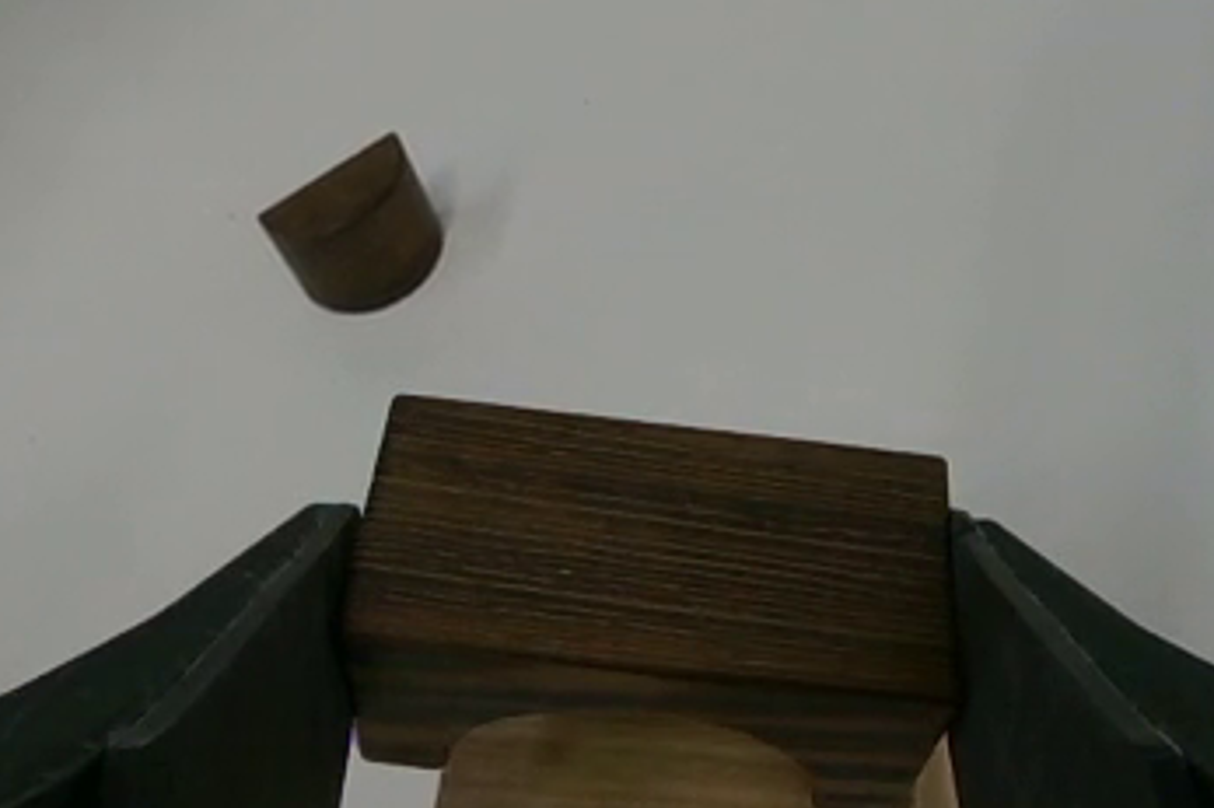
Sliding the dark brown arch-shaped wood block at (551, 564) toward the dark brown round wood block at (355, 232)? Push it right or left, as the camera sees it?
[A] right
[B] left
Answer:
[B] left
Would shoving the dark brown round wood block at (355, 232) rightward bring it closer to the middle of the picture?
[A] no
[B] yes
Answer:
[B] yes
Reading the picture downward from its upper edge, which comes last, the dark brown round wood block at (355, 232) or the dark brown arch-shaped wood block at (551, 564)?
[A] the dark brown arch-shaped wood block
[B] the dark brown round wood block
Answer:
[A] the dark brown arch-shaped wood block
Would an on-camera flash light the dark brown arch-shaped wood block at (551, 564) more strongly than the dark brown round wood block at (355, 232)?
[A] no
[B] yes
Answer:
[B] yes
